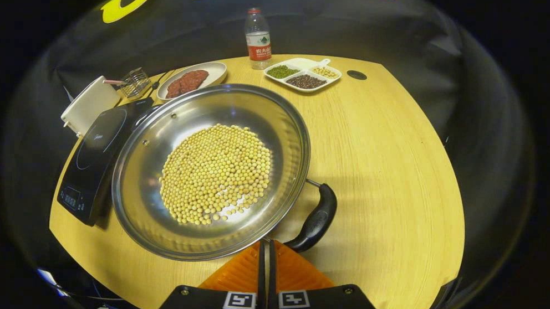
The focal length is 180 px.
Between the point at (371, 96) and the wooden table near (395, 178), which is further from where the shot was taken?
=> the point at (371, 96)
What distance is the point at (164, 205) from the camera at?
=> ~0.206 m
